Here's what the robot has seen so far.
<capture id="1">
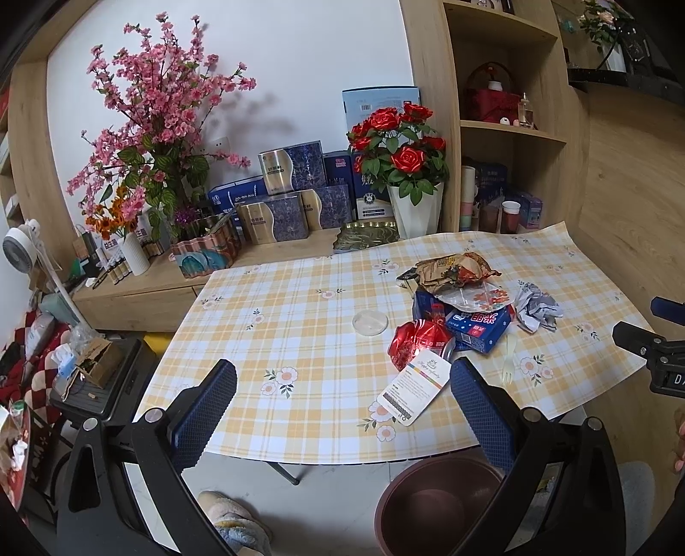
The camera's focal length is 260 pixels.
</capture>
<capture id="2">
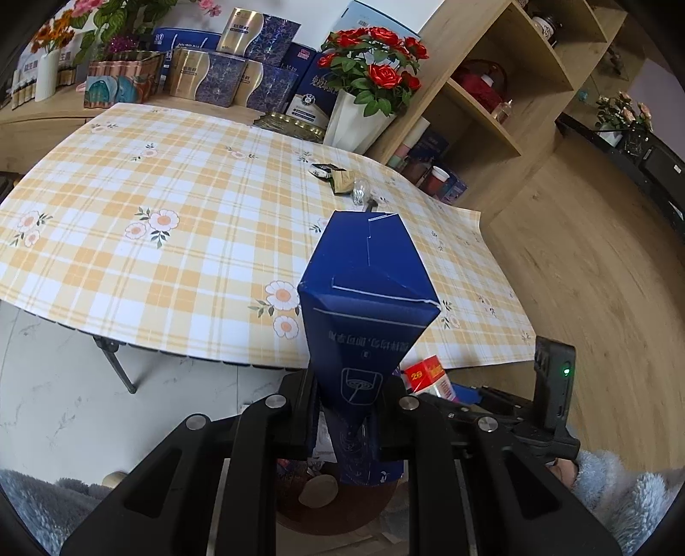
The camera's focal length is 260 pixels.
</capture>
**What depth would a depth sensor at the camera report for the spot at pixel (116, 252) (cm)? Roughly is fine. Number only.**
20

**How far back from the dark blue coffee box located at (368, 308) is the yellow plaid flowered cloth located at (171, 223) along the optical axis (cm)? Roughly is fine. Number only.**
20

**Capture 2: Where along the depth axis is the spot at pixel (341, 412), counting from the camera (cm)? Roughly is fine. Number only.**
9

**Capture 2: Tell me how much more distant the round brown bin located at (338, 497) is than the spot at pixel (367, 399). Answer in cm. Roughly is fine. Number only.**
31

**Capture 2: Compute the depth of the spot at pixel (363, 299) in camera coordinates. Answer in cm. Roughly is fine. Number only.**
6

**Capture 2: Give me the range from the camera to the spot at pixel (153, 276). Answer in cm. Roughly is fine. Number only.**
21

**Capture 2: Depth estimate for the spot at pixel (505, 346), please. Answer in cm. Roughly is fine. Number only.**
47

